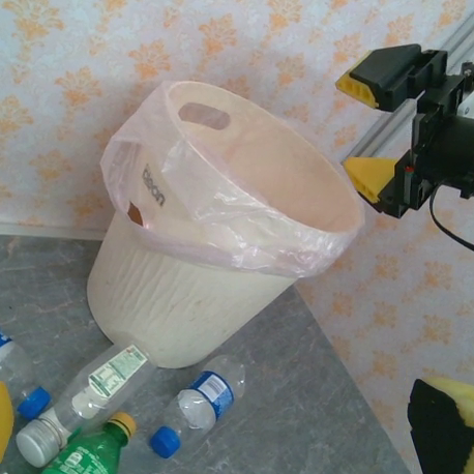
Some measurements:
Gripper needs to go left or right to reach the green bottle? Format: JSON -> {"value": "left"}
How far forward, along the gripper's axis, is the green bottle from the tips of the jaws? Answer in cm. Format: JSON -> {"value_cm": 16.9}
